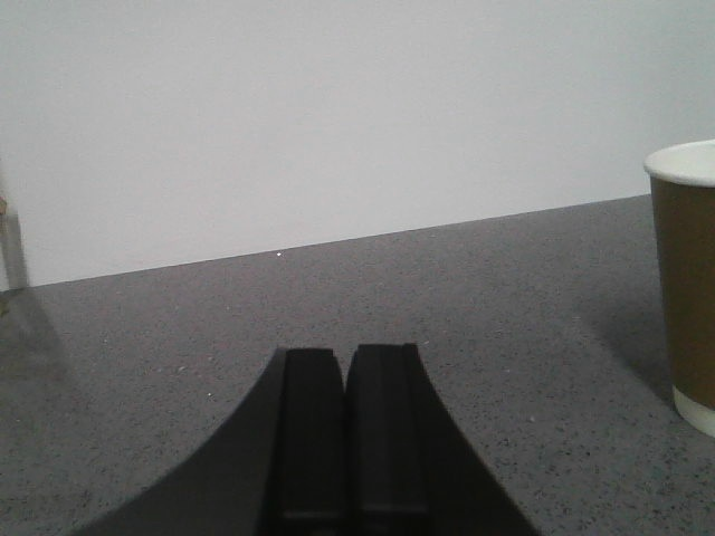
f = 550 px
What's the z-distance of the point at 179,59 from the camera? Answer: Around 61.0 cm.
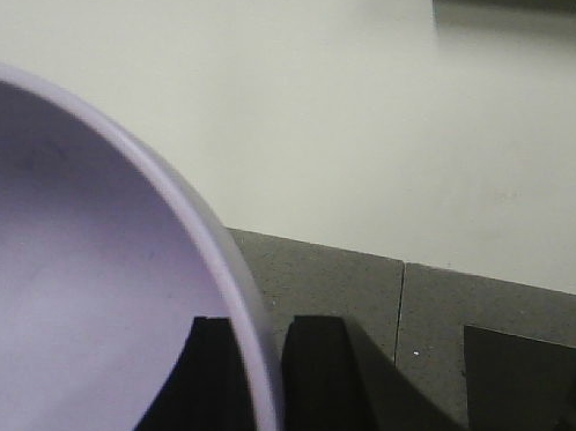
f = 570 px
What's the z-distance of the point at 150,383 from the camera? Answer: Around 14.7 cm.
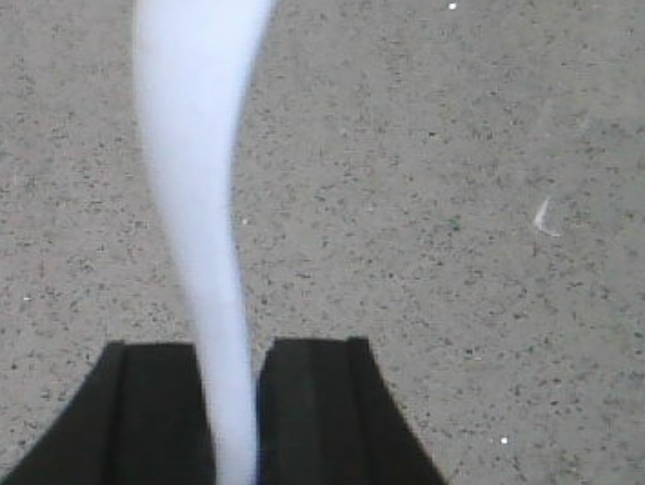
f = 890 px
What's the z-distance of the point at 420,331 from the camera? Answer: Around 42.9 cm.
